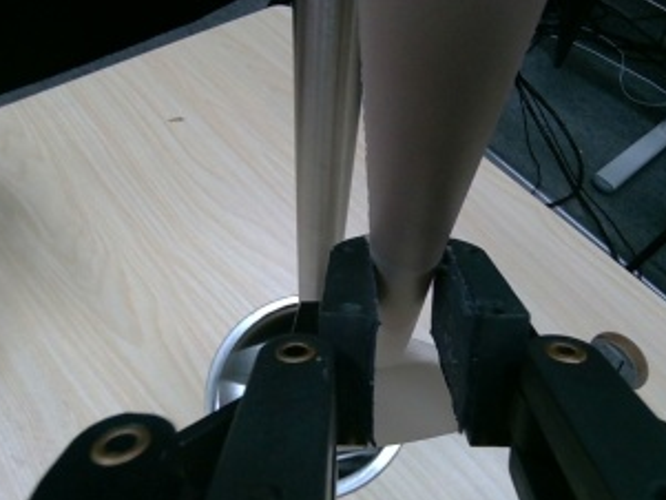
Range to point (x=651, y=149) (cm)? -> Approx. 135.5 cm
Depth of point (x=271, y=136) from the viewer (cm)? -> Approx. 48.1 cm
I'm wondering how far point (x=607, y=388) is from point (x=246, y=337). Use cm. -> Approx. 31.9 cm
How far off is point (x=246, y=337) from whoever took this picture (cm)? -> Approx. 36.1 cm
